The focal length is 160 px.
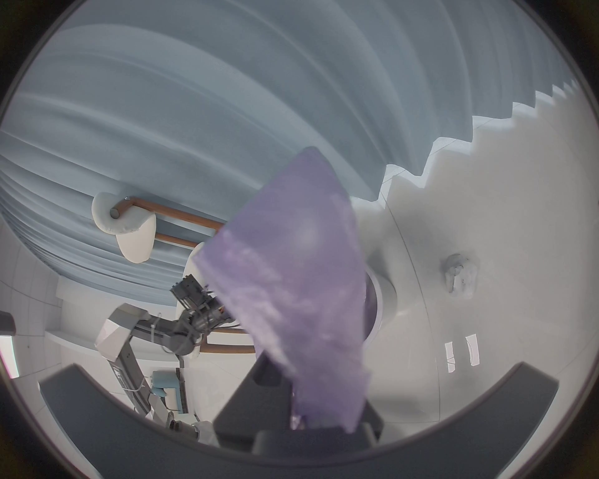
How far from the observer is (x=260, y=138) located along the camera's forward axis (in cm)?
35.3

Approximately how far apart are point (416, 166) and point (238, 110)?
0.501 meters

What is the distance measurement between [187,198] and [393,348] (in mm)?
741

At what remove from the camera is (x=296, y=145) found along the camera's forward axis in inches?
14.62

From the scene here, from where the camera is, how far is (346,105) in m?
0.300

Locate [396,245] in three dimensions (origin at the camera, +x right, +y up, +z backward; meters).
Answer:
(0.299, -0.016, -0.450)

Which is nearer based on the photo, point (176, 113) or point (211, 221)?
point (176, 113)

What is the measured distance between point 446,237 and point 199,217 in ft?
2.307

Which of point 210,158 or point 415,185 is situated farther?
point 415,185

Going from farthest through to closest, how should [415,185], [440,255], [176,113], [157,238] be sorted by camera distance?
1. [157,238]
2. [415,185]
3. [440,255]
4. [176,113]

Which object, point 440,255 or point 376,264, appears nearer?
point 440,255

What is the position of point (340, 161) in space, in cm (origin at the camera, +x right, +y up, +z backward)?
(10.5, 19.8, -37.6)

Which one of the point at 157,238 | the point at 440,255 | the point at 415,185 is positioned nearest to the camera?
the point at 440,255

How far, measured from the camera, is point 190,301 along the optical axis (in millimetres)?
255

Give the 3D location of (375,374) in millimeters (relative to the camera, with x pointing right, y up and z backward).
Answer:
(233, -403, -371)

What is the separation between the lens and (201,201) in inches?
17.49

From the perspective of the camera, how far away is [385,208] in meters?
0.506

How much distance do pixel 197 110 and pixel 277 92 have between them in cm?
18.5

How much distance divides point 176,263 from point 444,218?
1158 millimetres

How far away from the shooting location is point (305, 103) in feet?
0.828

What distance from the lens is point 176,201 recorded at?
1.319 feet

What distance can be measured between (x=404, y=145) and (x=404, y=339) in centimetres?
52.5

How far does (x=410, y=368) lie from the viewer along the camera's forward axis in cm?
31.1
